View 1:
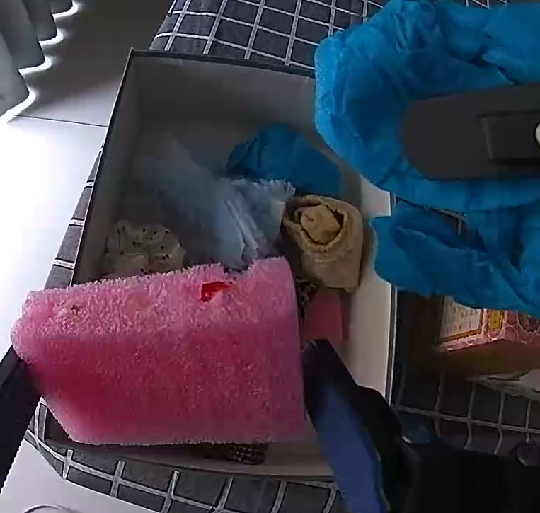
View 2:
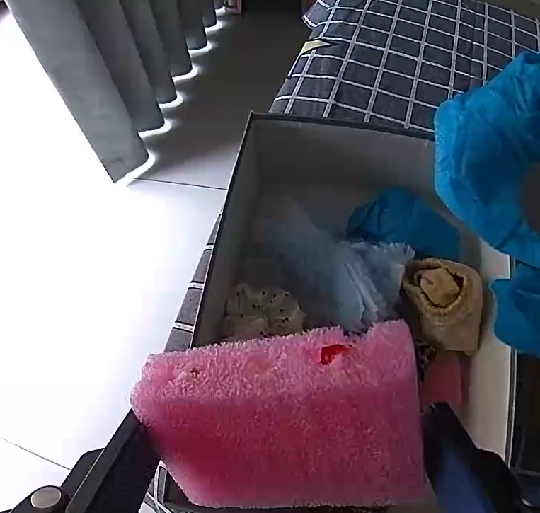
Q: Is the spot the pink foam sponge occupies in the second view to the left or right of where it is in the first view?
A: Right.
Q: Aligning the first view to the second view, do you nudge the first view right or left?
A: Right.
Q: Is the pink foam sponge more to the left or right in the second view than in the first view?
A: Right.
